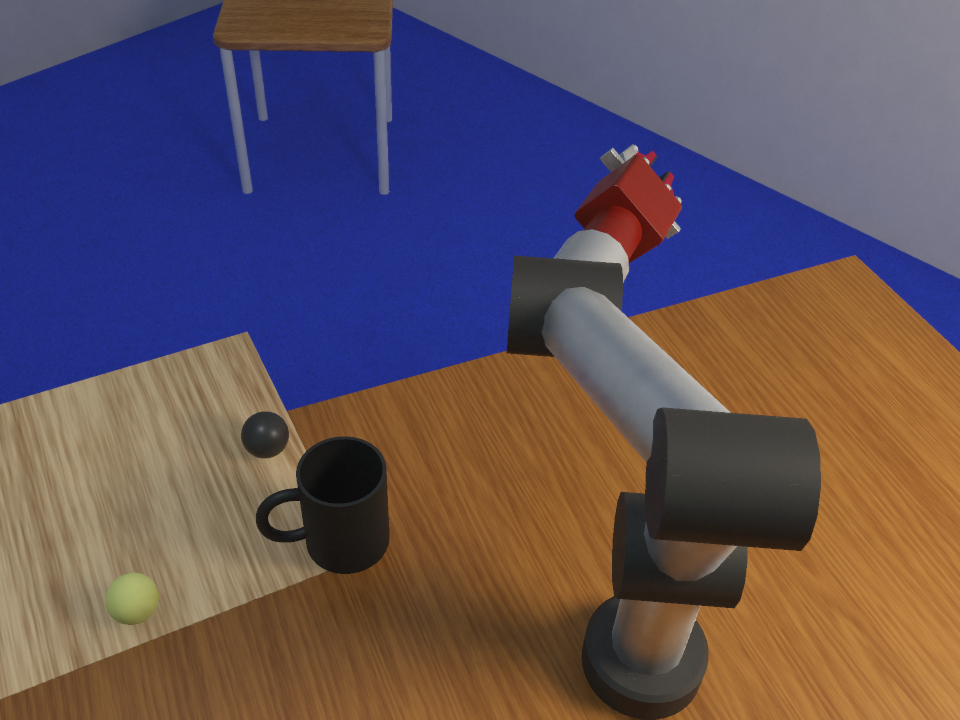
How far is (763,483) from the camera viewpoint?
1.633 ft

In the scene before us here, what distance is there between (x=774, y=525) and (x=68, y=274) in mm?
2324

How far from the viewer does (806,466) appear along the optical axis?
19.68 inches

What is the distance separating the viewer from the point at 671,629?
68.6 centimetres

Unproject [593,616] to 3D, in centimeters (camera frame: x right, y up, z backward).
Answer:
(8.8, -19.9, -76.7)

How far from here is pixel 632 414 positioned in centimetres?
57.4

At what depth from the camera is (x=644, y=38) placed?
9.521 ft

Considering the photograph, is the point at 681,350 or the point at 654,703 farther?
the point at 681,350

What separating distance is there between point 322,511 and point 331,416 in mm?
194

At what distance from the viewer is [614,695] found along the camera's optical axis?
0.731m

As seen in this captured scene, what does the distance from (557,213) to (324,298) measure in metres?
0.712

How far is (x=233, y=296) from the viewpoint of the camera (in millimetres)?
2446

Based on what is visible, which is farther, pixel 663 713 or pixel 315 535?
pixel 315 535

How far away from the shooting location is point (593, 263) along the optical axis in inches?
27.96

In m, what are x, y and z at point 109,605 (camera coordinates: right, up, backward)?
(-0.285, -0.189, -0.760)

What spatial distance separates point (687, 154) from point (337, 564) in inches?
95.15

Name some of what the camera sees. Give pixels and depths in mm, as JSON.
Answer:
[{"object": "ball", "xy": [132, 598], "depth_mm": 757}]

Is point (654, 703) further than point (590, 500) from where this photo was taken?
No
